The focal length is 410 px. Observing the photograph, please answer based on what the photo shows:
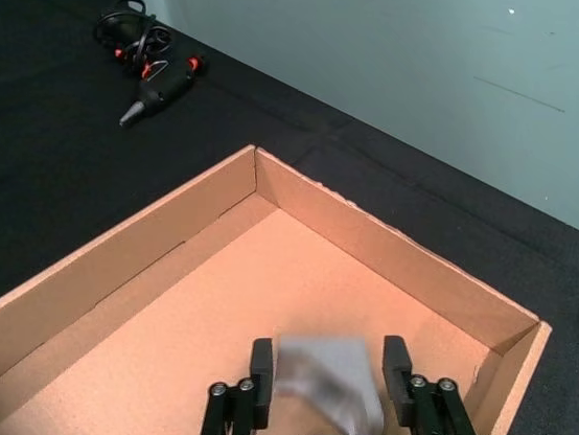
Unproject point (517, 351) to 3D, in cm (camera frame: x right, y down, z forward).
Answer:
(11.4, 6.7, 20.3)

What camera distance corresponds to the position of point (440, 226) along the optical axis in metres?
0.291

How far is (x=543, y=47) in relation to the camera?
1.566 ft

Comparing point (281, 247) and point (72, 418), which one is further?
point (281, 247)

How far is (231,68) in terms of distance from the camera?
1.390 feet

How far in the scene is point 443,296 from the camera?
0.231 metres

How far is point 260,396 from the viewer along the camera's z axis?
135 mm

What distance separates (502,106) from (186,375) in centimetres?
53.4

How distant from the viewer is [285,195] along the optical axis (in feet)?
0.914

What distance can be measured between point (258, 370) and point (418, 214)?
0.194 meters

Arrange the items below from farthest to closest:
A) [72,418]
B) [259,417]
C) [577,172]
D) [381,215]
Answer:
[577,172] → [381,215] → [72,418] → [259,417]

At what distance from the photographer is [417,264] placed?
23.2 centimetres

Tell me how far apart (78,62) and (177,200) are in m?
0.272

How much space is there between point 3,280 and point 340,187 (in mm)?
225

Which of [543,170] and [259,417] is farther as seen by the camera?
[543,170]

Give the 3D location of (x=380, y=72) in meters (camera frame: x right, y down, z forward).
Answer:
(0.147, -0.232, 0.650)

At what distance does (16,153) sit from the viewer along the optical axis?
317mm

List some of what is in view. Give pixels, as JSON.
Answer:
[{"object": "angle iron", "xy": [328, 390]}]
